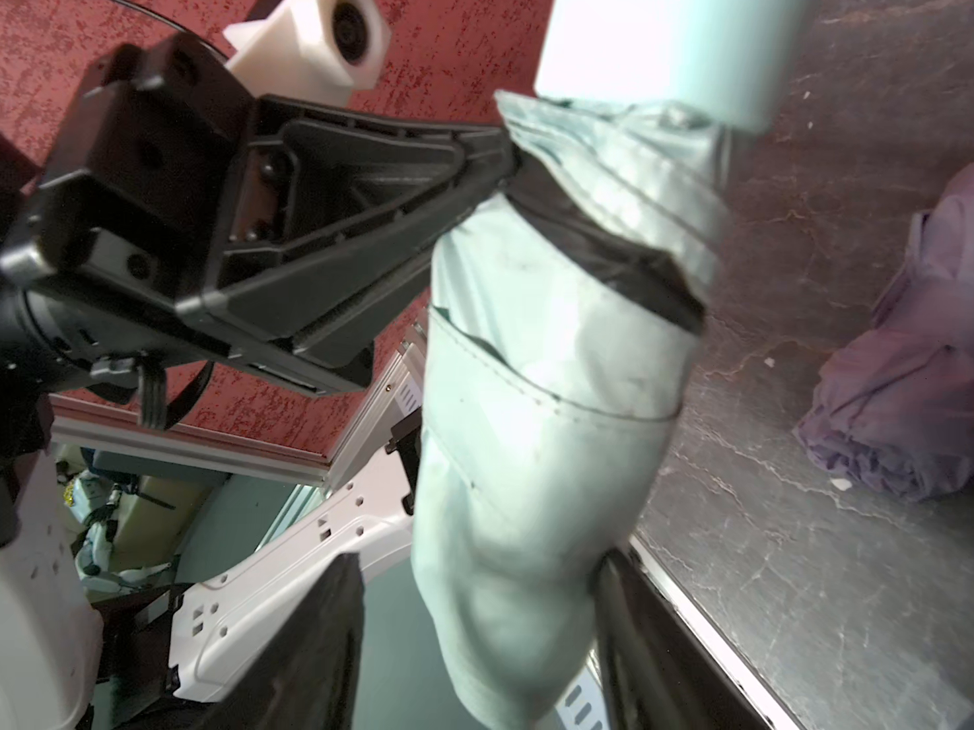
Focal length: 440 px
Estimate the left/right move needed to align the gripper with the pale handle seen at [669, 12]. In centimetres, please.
Right 2.9 centimetres
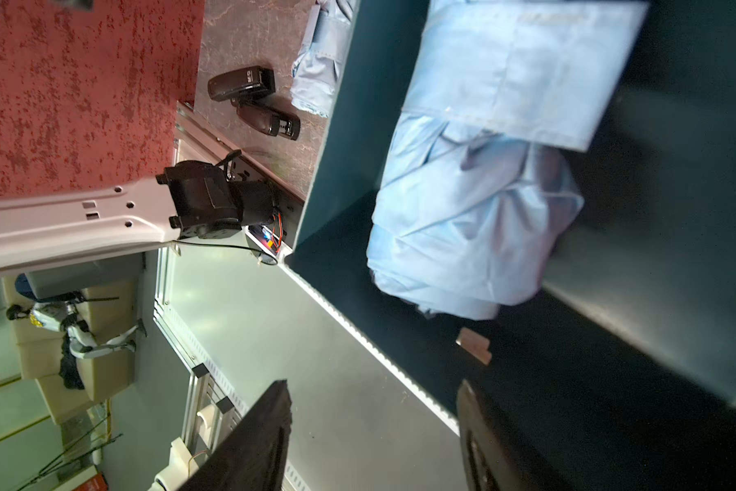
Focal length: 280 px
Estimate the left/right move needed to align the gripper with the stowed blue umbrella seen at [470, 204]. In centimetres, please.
Right 3.2 centimetres
